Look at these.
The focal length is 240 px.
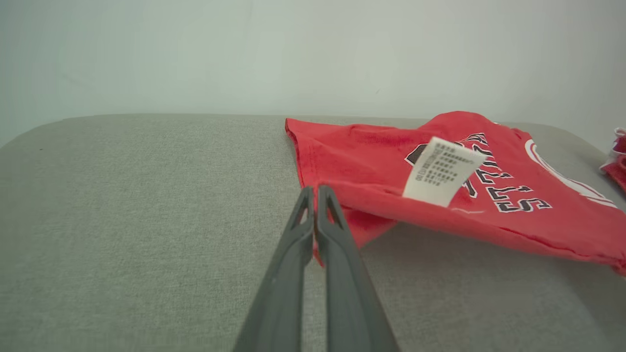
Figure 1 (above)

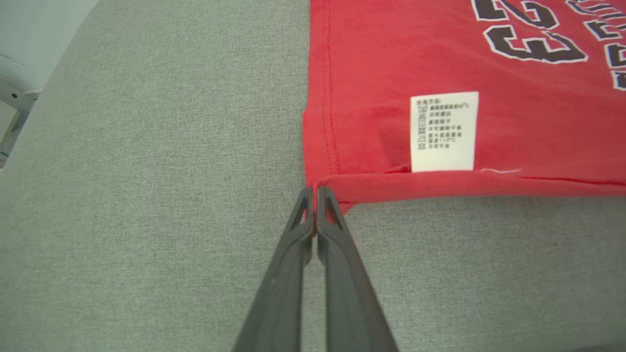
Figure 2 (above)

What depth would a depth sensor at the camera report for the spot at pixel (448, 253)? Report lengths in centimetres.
14.5 cm
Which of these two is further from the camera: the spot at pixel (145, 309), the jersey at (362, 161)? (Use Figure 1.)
the jersey at (362, 161)
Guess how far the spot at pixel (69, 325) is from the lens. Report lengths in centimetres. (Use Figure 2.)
14.7 cm
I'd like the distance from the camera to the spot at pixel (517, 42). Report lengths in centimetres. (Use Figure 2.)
17.9 cm
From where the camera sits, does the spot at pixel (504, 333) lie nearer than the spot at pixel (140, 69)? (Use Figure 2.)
yes
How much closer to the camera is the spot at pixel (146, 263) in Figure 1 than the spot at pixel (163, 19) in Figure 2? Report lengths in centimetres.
6.3 cm
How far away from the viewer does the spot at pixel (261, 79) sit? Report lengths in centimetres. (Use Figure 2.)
19.1 cm
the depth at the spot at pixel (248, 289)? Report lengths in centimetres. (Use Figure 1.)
17.3 cm
